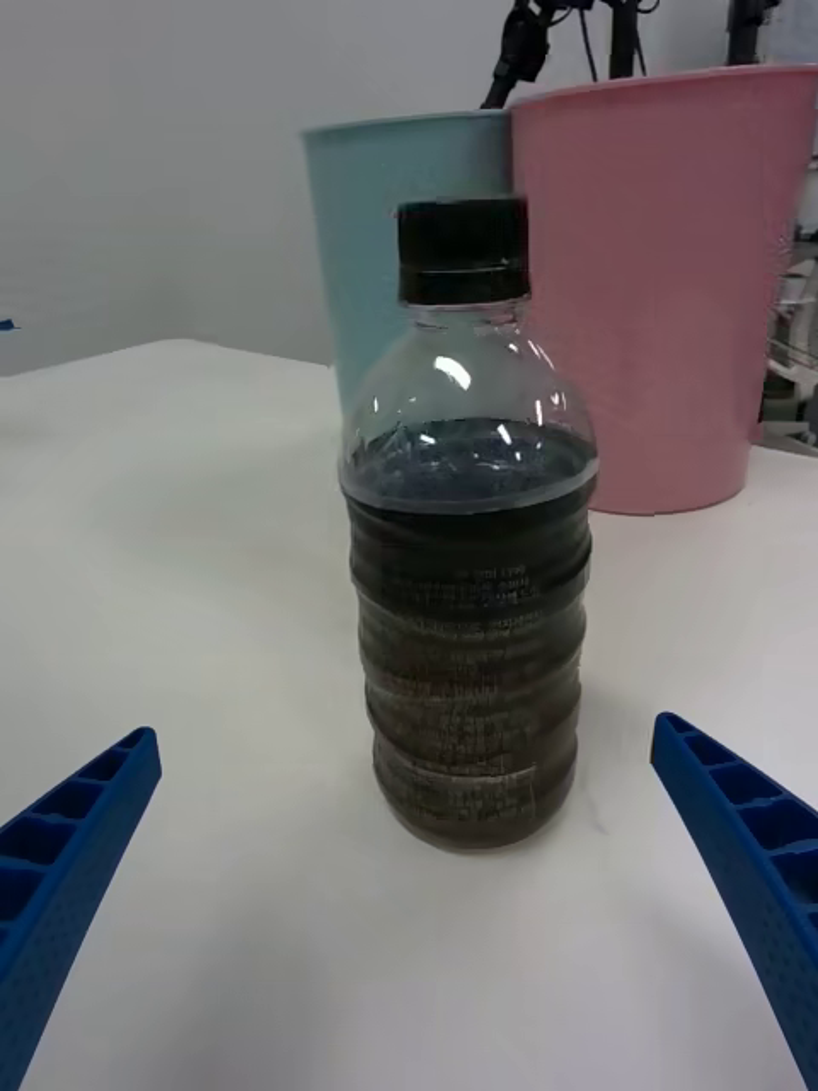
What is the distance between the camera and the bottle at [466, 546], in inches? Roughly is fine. 6 inches
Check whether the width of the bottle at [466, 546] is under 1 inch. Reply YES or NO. NO
